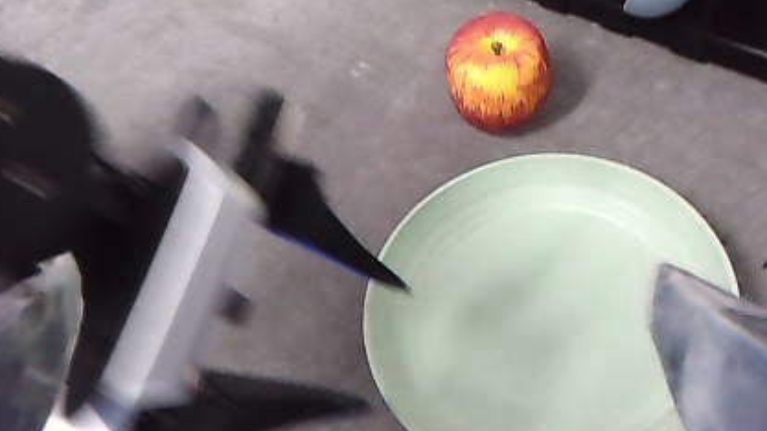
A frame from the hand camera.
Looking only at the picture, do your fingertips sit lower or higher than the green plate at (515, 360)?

Higher

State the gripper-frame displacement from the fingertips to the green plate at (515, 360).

Right by 3.2 inches, down by 8.4 inches, forward by 10.4 inches

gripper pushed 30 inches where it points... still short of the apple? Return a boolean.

False

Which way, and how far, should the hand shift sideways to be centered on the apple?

Right by 3.3 inches

